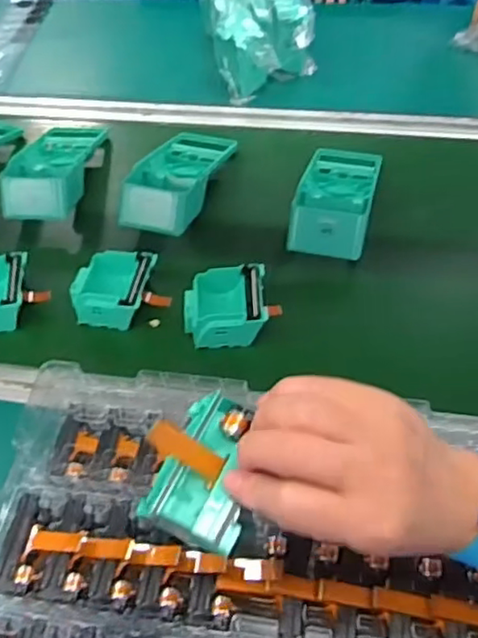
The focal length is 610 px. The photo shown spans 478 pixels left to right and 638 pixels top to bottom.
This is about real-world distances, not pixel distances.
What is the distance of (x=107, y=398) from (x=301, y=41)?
592mm

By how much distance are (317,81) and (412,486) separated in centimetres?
76.6

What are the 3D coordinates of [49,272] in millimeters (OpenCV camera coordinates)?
(-214, -51, 700)

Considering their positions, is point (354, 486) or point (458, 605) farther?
point (458, 605)

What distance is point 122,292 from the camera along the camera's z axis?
61.8 cm

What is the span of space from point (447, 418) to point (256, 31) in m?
0.590

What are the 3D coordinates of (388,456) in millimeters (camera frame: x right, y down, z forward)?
(66, 61, 264)

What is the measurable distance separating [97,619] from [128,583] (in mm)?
28

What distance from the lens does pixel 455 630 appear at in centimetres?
35.5

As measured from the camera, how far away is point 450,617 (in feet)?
1.176

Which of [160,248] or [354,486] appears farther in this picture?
[160,248]

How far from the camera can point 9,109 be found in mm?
929

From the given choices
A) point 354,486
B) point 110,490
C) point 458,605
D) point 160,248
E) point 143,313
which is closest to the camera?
point 354,486

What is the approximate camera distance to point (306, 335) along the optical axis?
696 mm

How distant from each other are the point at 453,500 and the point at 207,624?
0.176 m

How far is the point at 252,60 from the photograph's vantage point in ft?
2.758

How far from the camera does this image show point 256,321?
0.581 m

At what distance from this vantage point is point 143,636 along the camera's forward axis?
366 millimetres

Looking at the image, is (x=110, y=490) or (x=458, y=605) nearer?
(x=458, y=605)

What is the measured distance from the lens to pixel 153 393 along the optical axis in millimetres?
485

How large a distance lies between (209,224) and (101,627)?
461mm

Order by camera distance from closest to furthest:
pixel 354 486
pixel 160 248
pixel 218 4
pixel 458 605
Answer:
pixel 354 486 < pixel 458 605 < pixel 160 248 < pixel 218 4

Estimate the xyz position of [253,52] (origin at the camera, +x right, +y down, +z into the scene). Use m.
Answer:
(0.020, -0.347, 0.833)
